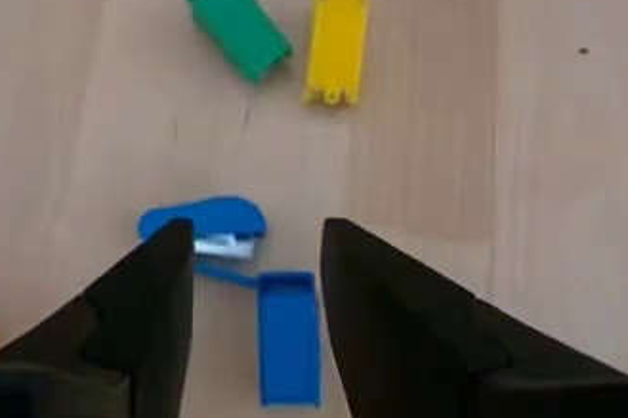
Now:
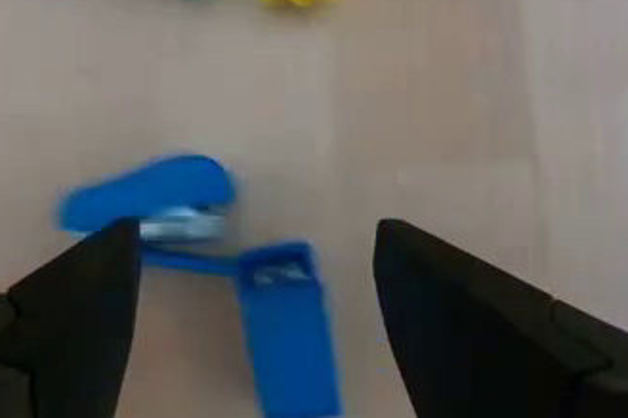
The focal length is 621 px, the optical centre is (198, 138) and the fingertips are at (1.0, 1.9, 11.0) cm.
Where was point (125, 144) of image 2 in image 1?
[189, 183]
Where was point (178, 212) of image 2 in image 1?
[223, 238]
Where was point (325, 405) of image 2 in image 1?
[307, 394]
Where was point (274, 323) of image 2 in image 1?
[279, 328]
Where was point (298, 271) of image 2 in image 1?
[304, 293]
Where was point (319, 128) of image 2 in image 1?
[333, 194]
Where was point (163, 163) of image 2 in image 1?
[215, 199]
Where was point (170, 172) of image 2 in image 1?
[220, 207]
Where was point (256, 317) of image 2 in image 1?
[267, 322]
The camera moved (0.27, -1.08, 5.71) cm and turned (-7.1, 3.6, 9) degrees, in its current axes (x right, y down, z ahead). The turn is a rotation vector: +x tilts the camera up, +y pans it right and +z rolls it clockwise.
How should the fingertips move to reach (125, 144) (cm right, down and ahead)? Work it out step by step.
In image 1: (189, 183)
Lens distortion: small
Without the rotation = (189, 183) rotated by (7.1, -3.6, -9) degrees = (151, 110)
Shift in y = 110 − 144 = -34 px
Pixels from centre = 110 − 138 = -28 px
Depth = (focal length × move down − pixels from centre × move ahead) / shift = (621 × (-1.08) − (-28) × 5.71) / (-34) = (-670.68 − (-159.88)) / (-34) = -510.8 / (-34) = 15.0 cm
Right of the camera = (x − centre x) × depth / focal length = (125 − 198) × 15.0 / 621 = -1.8 cm
Down from the camera = (y − centre y) × depth / focal length = (144 − 138) × 15.0 / 621 = 0.1 cm
Offset = (right, down, depth) − fingertips = (-1.8, 0.1, 15.0) − (1.0, 1.9, 11.0) = (-2.8, -1.8, 4.0) cm
Between the fingers? no
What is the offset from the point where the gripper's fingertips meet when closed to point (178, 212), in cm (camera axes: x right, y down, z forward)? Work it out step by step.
In image 1: (223, 238)
Lens distortion: small
Without the rotation = (223, 238) rotated by (7.1, -3.6, -9) degrees = (193, 158)
Shift in y = 158 − 212 = -54 px
Pixels from centre = 158 − 138 = 20 px
Depth = (focal length × move down − pixels from centre × move ahead) / shift = (621 × (-1.08) − 20 × 5.71) / (-54) = (-670.68 − 114.2) / (-54) = -784.88 / (-54) = 14.5 cm
Right of the camera = (x − centre x) × depth / focal length = (178 − 198) × 14.5 / 621 = -0.5 cm
Down from the camera = (y − centre y) × depth / focal length = (212 − 138) × 14.5 / 621 = 1.7 cm
Offset = (right, down, depth) − fingertips = (-0.5, 1.7, 14.5) − (1.0, 1.9, 11.0) = (-1.5, -0.2, 3.5) cm
Between the fingers? no
